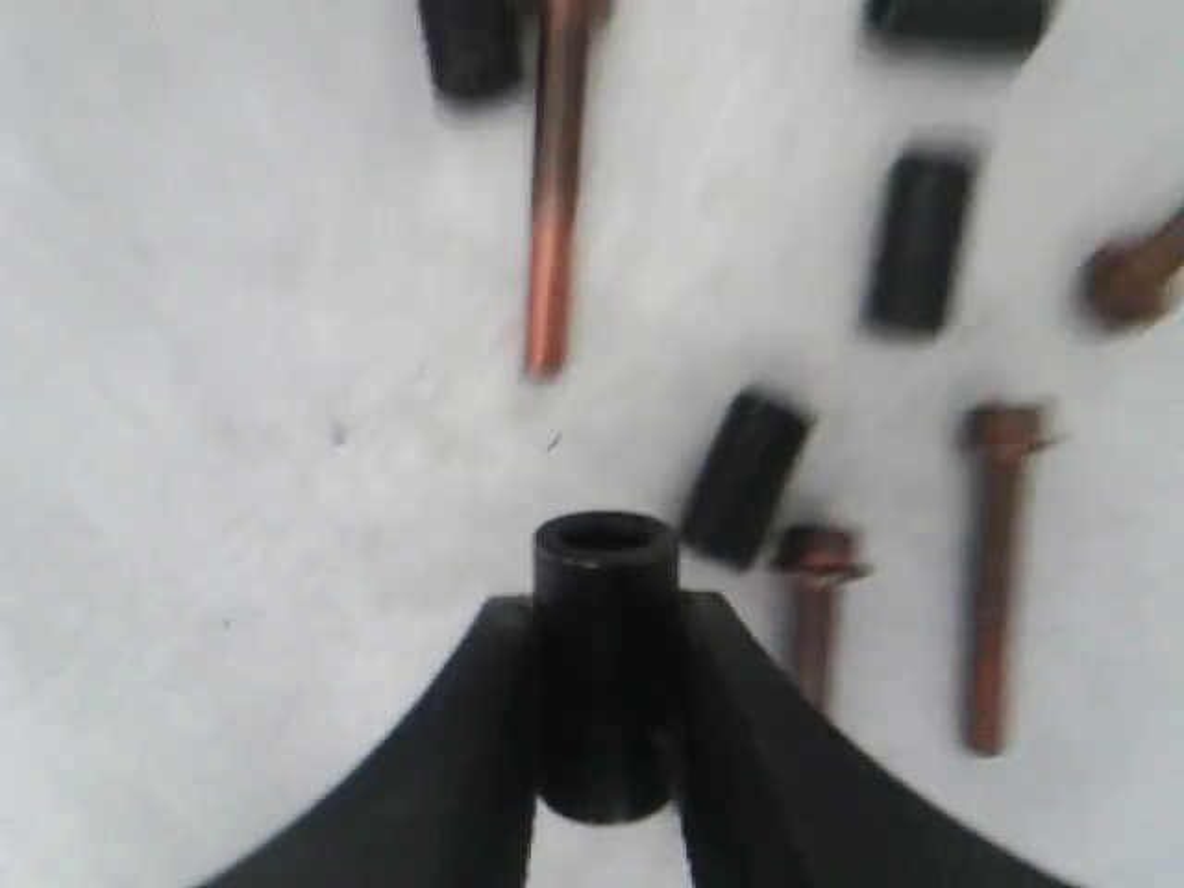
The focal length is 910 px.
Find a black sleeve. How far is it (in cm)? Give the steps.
Location: (604, 692)
Edges: (607, 511), (607, 824)
Apparent span = 824 - 511 = 313 px
Physical span: about 3.6 cm
Depth = focal length * physical span / apparent span = 910 * 3.6 / 313 = 10.5 cm
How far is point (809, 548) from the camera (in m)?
0.216
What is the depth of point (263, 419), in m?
0.208
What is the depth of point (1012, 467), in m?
0.233
